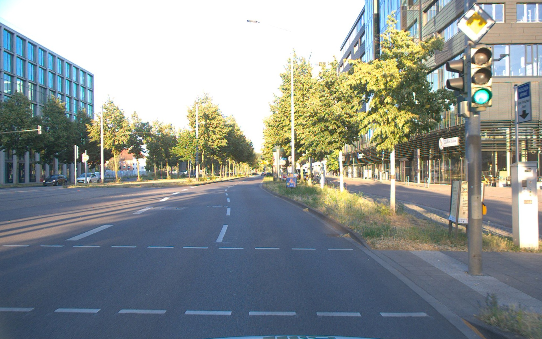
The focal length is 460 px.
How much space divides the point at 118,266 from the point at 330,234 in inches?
211

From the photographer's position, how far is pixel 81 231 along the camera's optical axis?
11079 mm

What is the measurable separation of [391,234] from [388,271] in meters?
2.92

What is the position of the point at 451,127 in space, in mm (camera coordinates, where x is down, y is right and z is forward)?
(-3382, 15811, 40885)

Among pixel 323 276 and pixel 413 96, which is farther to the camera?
pixel 413 96

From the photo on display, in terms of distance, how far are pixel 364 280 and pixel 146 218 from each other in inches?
371

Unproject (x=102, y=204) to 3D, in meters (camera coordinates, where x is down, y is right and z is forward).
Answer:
(1.54, -7.39, 19.46)

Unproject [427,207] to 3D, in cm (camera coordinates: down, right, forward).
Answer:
(167, 651, 1948)

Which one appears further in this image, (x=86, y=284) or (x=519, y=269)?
(x=519, y=269)

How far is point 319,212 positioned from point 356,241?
17.5 feet

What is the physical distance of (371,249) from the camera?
881cm

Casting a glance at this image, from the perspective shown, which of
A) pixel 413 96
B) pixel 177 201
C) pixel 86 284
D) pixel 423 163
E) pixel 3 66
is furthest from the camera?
pixel 3 66

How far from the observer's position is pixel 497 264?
7519 mm

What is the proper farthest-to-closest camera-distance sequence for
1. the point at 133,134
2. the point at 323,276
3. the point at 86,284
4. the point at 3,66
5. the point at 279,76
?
the point at 3,66 → the point at 133,134 → the point at 279,76 → the point at 323,276 → the point at 86,284

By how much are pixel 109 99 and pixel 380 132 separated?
53.7 meters

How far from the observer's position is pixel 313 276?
6586 millimetres

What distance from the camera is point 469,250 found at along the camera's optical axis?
343 inches

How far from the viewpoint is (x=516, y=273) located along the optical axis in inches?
269

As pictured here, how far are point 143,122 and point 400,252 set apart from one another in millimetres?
65036

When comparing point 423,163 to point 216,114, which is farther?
point 216,114

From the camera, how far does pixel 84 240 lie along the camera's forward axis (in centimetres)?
974

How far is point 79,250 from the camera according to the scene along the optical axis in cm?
859

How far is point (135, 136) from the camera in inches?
2696
